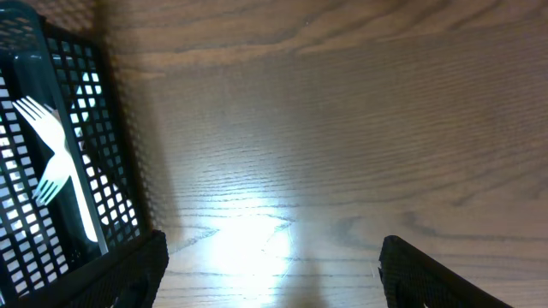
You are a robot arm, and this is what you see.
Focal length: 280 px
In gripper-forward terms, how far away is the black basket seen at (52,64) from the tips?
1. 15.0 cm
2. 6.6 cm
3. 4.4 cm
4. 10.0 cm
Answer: 1
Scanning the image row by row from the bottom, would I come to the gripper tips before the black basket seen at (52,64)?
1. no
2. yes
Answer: 2
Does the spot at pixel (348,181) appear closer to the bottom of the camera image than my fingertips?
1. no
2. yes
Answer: 1
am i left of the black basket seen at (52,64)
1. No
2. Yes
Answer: 1
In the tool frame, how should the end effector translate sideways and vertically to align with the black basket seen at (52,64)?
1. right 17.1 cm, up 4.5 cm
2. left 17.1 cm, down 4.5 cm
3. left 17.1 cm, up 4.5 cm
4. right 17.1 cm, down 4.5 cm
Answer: 3
